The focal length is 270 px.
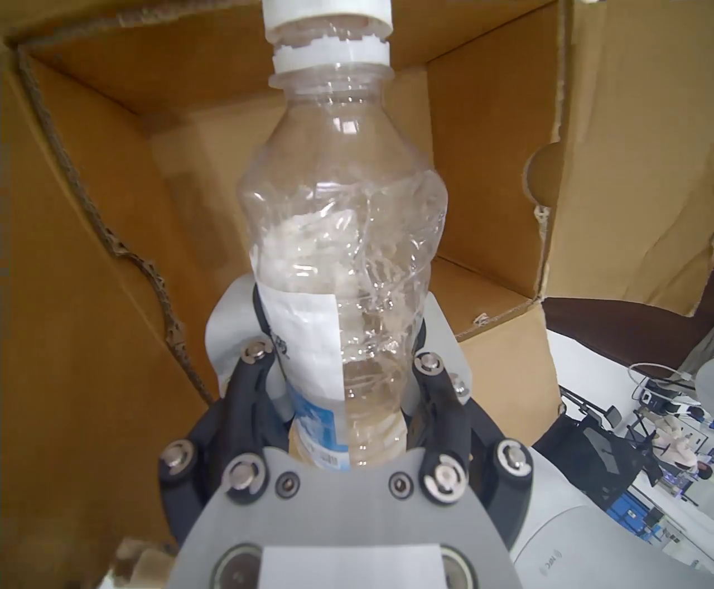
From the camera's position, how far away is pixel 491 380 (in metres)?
0.235

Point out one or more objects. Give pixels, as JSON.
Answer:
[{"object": "clear plastic bottle", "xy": [341, 246]}]

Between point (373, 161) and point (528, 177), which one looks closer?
point (373, 161)

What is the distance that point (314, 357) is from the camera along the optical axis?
8.4cm

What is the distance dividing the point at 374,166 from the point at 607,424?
70.34 inches

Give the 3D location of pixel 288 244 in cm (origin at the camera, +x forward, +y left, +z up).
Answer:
(7.2, 1.6, 1.4)

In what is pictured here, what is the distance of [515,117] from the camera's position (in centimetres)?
21.1

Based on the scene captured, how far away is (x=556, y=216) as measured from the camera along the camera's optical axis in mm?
216

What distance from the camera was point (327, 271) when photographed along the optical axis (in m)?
0.072

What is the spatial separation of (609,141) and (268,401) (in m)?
0.285

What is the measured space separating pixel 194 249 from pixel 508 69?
1.052 feet

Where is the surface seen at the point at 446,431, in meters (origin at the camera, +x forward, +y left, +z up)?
(0.071, -0.027, -0.036)

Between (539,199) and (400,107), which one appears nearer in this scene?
(539,199)

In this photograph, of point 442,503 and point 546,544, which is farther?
point 546,544

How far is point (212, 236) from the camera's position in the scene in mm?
270

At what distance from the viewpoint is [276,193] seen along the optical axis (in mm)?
69

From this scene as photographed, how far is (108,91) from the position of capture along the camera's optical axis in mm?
150

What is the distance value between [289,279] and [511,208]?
9.97 inches
